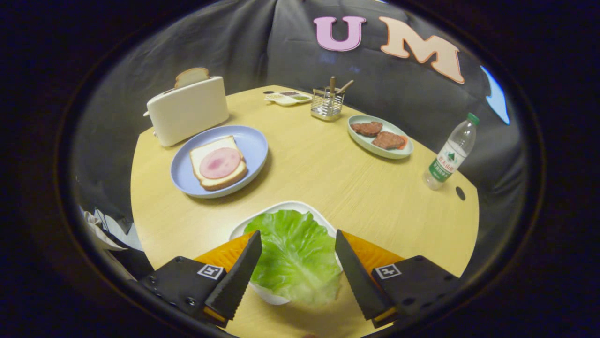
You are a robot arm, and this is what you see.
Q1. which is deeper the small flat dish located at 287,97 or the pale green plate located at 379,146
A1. the small flat dish

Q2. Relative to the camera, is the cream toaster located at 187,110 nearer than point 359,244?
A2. no

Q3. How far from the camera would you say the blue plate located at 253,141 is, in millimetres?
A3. 318 mm

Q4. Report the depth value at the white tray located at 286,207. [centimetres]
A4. 23 cm

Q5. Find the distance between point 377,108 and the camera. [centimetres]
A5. 56 cm

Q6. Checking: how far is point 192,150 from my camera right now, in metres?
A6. 0.27 m

